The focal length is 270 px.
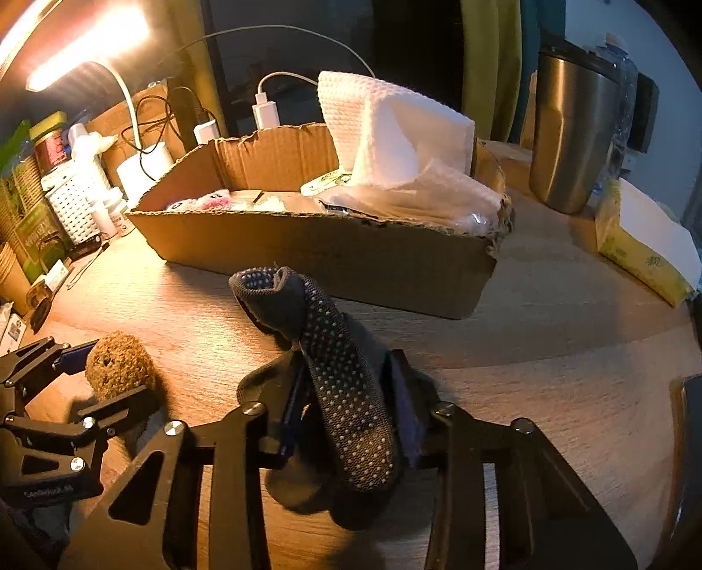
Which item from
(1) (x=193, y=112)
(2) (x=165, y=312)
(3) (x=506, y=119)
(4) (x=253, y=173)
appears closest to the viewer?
(2) (x=165, y=312)

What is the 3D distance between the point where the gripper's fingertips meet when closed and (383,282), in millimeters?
43

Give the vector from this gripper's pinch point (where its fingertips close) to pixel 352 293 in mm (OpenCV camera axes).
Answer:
(2, -33, 24)

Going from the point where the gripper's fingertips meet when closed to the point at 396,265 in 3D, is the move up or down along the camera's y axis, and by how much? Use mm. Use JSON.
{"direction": "up", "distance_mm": 46}

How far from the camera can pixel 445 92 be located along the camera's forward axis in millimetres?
631

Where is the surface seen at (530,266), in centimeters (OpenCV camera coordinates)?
(13.4, -1.5, 16.4)

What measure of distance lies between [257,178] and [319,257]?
17.3 cm

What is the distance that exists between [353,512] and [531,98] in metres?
0.37

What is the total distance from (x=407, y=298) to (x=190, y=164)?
0.24 meters

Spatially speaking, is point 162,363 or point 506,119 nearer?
point 162,363

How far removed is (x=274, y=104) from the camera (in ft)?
0.96

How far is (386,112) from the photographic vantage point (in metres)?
0.12

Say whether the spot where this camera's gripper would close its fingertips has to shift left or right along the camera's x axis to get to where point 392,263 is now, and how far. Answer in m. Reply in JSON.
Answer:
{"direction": "right", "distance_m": 0.019}

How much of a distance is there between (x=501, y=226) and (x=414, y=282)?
49mm

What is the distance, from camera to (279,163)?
231 mm

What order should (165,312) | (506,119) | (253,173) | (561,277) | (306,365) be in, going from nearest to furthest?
(306,365) → (561,277) → (165,312) → (253,173) → (506,119)

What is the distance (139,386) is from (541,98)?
14.74 inches

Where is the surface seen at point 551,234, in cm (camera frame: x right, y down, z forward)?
(17.9, -4.6, 18.3)

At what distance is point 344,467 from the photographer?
83mm

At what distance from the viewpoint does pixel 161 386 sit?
13.4 cm

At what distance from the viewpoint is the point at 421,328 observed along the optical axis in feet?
0.48

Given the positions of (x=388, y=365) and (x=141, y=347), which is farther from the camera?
(x=141, y=347)

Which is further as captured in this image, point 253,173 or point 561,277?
point 253,173

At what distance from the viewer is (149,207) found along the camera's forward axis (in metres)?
0.18

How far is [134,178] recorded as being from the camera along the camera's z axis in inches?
11.09

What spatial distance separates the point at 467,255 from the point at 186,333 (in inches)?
6.85

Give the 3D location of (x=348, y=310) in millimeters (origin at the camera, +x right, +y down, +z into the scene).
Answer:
(1, 14, 159)
